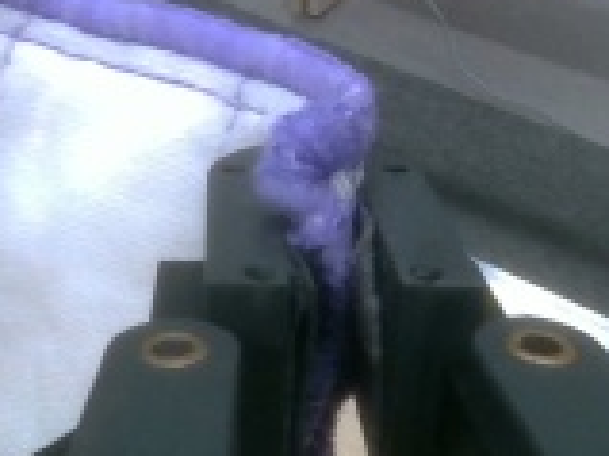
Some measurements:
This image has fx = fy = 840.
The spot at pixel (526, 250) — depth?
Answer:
Close to 135.7 centimeters.
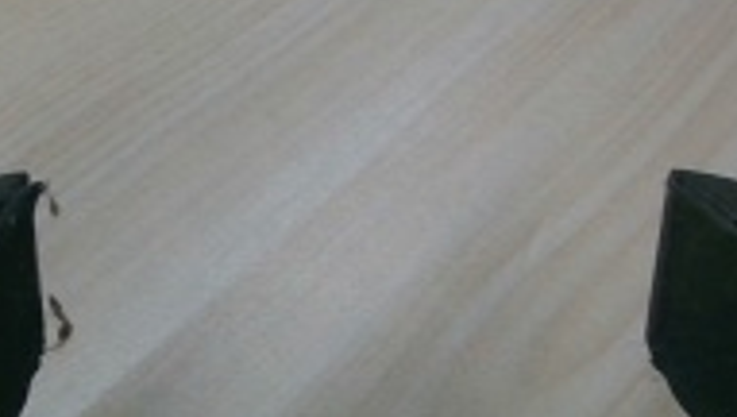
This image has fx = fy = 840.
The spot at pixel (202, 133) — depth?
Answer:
Close to 14.6 centimeters.
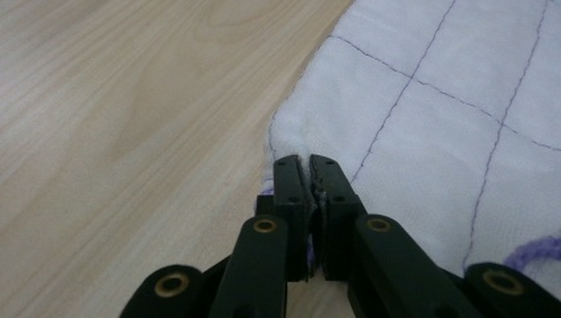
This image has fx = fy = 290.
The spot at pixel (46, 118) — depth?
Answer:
Close to 13.0 centimeters.
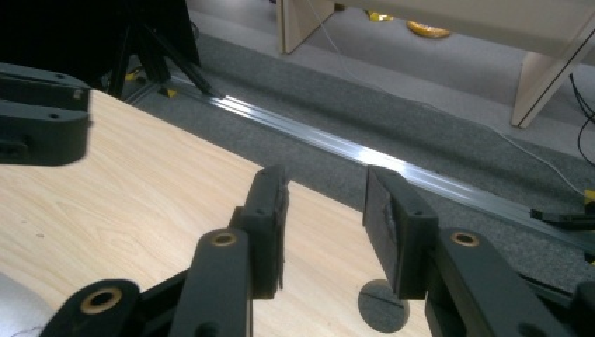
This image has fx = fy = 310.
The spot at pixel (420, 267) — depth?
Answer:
Close to 7.4 centimeters.
